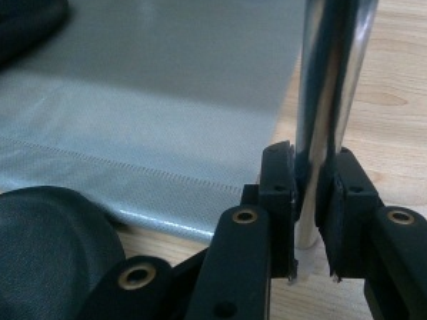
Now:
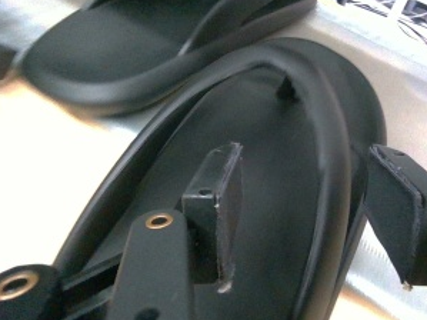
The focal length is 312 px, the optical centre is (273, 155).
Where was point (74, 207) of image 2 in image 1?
out of view
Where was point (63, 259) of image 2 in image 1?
out of view
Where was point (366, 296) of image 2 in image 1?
[153, 225]
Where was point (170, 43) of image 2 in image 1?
out of view
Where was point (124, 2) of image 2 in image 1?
out of view
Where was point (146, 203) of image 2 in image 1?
out of view
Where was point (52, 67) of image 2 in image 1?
out of view
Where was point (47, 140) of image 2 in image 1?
out of view
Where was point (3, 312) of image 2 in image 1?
on the gripper
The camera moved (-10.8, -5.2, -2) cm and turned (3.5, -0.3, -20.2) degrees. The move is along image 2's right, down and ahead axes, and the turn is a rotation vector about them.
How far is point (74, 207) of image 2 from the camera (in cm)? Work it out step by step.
Match in image 1: out of view, so can't triangulate
Estimated depth ≈ 16.2 cm
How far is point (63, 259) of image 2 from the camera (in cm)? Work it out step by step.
Match in image 1: out of view, so can't triangulate
Estimated depth ≈ 12.7 cm
